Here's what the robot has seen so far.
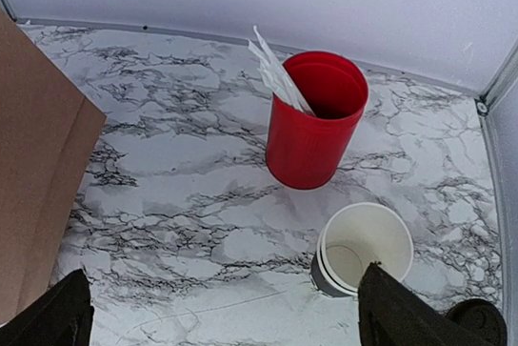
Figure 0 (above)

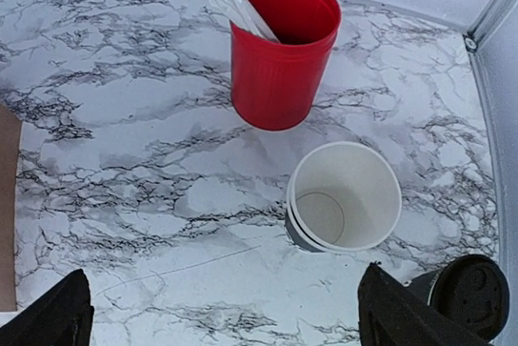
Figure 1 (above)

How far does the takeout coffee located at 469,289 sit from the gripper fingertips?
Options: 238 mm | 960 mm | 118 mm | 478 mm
238 mm
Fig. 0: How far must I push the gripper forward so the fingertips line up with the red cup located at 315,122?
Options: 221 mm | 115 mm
221 mm
